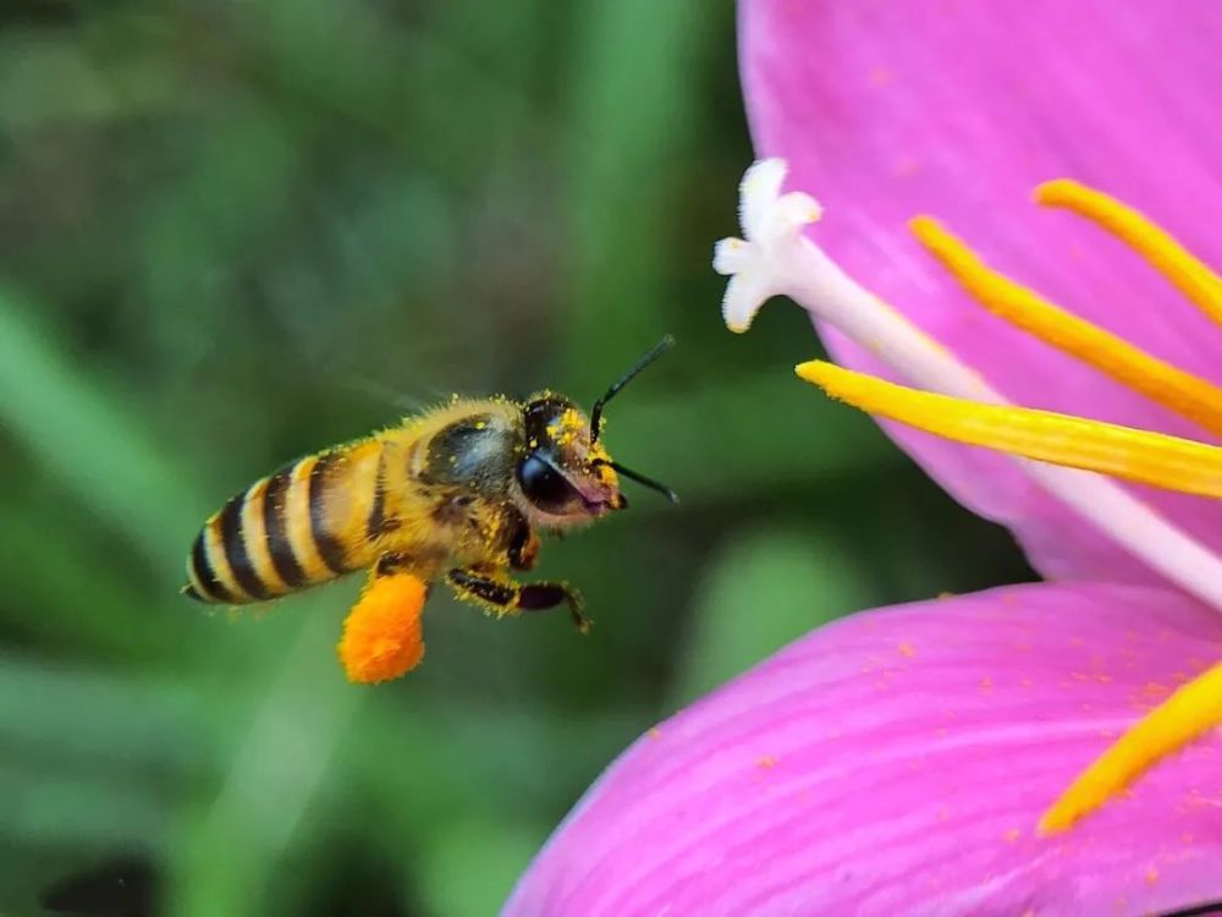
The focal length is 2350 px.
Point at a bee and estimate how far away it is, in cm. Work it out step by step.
Pixel: (424, 504)
Edge pixels: (190, 559), (670, 489)
Apparent size = √((670 − 190)² + (559 − 489)²) = 485 px
True size ≈ 1.2 cm
Distance from the camera = focal length × true size / apparent size = 2350 × 1.2 / 485 = 5.8 cm
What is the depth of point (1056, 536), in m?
0.053
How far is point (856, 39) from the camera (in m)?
0.053
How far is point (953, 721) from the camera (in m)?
0.048
